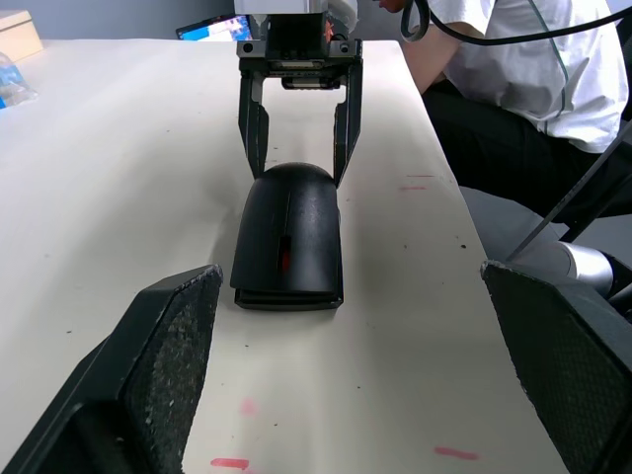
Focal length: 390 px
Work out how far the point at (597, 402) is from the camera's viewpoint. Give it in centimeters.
It's 6.2 cm away.
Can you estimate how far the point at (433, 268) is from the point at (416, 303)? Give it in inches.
Best guess: 1.3 in.
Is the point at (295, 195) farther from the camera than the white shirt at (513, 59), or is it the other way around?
The white shirt at (513, 59) is the farther one.
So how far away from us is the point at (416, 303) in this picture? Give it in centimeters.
It's 21.0 cm away.
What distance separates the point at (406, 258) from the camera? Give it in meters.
Estimated at 0.239 m.
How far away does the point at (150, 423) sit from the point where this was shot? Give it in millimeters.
62 mm from the camera.
